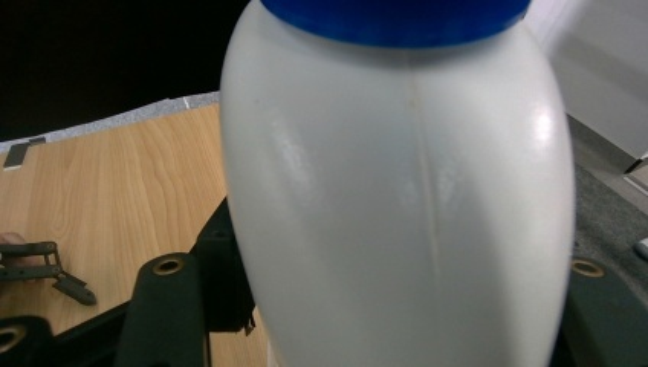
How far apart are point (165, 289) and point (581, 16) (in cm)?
169.6

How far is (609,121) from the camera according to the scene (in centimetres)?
127.3

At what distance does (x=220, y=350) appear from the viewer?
0.988ft

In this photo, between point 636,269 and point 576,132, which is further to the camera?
point 576,132

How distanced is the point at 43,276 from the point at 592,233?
4.641 feet

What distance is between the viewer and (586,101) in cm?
132.6

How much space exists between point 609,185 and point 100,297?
159.2 centimetres

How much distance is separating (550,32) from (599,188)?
66.7 centimetres

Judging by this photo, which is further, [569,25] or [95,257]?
[569,25]

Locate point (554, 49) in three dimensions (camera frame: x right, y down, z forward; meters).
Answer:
(0.967, -0.559, 1.382)

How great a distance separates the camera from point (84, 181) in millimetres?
430

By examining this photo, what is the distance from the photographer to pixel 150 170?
1.457 ft

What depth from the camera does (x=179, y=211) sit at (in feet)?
1.32

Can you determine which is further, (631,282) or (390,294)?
(631,282)

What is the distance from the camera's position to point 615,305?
0.06 meters

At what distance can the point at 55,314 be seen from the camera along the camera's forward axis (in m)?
0.32

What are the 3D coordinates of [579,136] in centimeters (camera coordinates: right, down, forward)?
(107.3, -19.3, 137.8)

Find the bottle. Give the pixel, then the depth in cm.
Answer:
[396,190], 5.8 cm
